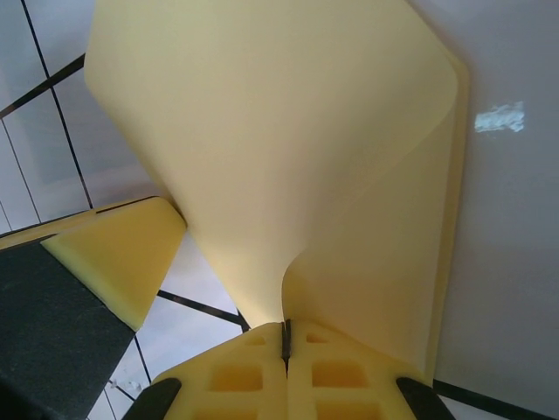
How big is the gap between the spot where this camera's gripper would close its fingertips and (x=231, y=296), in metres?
0.033

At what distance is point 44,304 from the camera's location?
87mm

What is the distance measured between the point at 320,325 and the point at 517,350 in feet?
0.150

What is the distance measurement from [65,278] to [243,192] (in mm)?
51

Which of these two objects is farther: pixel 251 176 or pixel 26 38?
pixel 26 38

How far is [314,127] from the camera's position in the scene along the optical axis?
7.6cm

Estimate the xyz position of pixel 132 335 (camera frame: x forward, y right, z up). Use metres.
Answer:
(0.098, -0.042, -0.035)

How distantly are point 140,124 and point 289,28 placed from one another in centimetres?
7.1

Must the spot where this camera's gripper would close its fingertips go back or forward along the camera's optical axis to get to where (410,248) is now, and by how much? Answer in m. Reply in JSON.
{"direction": "back", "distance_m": 0.022}

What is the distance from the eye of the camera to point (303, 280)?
9.3 cm

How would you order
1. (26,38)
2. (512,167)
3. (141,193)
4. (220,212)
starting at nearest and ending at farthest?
(512,167) < (220,212) < (141,193) < (26,38)

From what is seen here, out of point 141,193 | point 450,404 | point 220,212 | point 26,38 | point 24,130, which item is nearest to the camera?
point 450,404

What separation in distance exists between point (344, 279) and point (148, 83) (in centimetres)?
8.5

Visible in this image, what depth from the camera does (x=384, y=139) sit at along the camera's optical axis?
0.067 metres

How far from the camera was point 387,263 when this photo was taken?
0.246 feet

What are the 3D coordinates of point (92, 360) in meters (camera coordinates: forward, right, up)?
(0.094, -0.051, -0.040)

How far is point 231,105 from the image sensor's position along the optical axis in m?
0.089

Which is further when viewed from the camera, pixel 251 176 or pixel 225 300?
pixel 225 300

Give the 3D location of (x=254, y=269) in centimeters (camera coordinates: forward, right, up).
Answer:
(10.6, -0.8, -1.7)

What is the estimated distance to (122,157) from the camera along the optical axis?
0.136 m

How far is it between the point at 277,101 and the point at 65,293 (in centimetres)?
7.3

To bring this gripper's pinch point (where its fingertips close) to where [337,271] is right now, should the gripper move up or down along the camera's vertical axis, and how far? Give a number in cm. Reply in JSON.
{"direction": "up", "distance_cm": 2.0}

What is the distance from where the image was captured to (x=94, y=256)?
9.2cm

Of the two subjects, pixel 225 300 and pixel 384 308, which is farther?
pixel 225 300

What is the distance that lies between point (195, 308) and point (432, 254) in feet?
0.328

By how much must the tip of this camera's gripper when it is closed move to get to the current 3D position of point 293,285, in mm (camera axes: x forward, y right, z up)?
(3, 2, 14)

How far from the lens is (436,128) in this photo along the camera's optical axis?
2.39 inches
